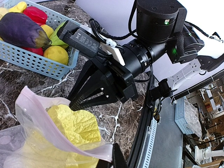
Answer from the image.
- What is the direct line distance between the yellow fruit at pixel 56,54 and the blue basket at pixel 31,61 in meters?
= 0.065
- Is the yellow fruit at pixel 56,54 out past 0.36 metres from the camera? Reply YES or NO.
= NO
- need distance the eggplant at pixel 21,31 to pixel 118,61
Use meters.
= 0.197
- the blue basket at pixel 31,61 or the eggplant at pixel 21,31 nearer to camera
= eggplant
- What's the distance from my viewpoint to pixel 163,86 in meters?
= 0.549
